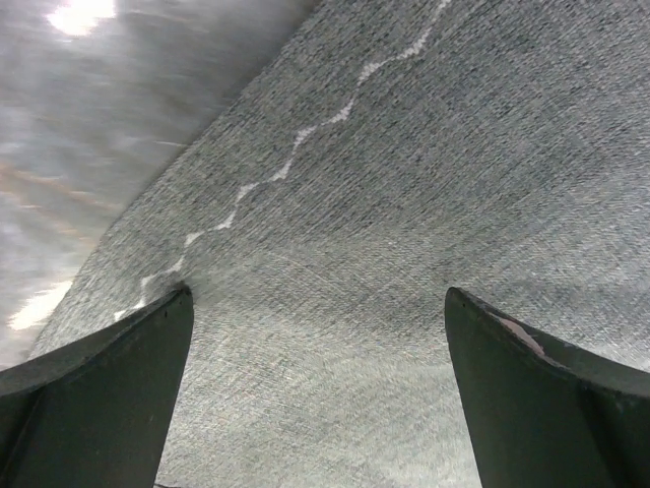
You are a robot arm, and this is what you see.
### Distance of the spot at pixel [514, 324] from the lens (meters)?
About 0.109 m.

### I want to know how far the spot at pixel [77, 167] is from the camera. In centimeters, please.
About 11.9 cm.

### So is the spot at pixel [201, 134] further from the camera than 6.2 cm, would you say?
Yep.

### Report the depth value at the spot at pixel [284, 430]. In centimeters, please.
About 20.7 cm.

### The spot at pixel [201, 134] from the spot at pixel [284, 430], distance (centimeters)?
About 14.9 cm.

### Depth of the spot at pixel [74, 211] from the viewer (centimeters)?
About 12.8 cm.

